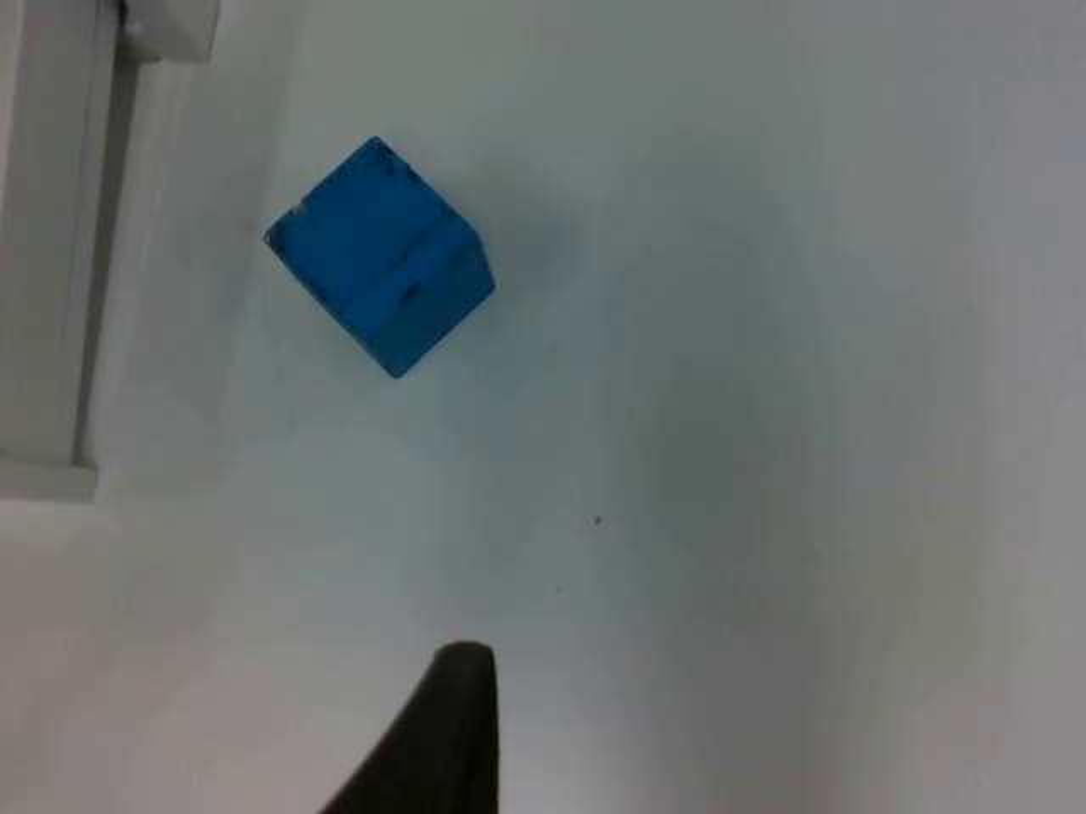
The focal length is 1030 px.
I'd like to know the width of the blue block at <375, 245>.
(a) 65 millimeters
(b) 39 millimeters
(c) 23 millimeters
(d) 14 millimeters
(a) 65 millimeters
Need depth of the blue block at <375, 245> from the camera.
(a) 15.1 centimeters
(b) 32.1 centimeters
(b) 32.1 centimeters
